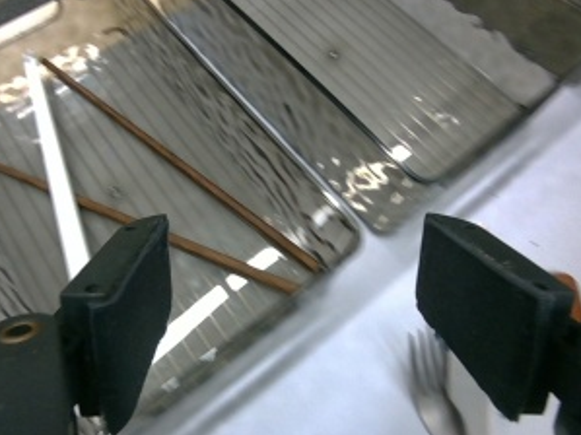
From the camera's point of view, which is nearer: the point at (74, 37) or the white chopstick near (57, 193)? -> The white chopstick near (57, 193).
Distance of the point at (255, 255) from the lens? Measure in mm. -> Roughly 253 mm from the viewpoint.
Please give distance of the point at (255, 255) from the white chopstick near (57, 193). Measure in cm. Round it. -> Just about 13 cm.
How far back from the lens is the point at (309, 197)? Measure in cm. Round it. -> I'd estimate 20 cm.
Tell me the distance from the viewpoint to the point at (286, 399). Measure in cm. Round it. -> 23 cm, roughly.
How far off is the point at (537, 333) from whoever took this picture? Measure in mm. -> 70 mm or so.
